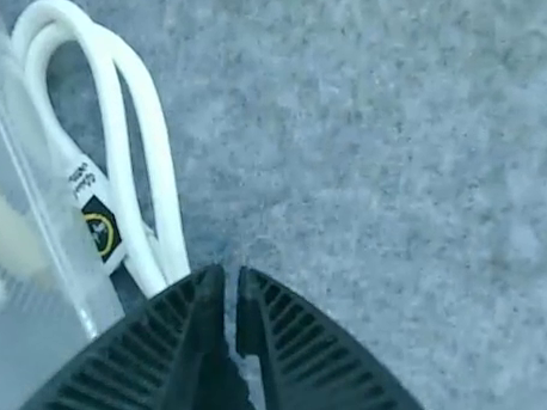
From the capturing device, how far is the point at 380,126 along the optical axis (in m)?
0.141

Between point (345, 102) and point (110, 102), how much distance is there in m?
0.060

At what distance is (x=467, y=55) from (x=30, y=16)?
0.116 meters

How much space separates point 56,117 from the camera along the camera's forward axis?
140 mm

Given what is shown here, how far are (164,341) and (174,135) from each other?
6.0 cm

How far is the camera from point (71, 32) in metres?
0.135

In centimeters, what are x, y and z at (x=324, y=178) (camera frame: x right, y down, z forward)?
(1.3, -0.7, 14.0)

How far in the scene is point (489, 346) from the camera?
134 mm

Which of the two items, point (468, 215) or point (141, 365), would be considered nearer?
point (141, 365)

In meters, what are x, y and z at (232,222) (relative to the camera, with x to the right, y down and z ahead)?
(-0.011, 0.005, 0.138)

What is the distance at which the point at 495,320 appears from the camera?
135mm

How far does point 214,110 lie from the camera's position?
0.142m

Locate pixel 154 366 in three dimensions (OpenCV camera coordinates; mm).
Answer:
(-21, 28, 95)

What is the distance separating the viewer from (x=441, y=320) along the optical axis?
13.5 cm

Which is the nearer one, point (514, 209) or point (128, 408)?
point (128, 408)

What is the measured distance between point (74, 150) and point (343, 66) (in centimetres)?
7.4

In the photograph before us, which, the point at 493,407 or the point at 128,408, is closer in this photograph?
the point at 128,408

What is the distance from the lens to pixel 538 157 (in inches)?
5.49

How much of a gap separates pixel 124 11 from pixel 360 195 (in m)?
0.081

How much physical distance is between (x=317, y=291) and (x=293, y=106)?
0.158 feet

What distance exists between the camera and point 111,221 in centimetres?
13.4
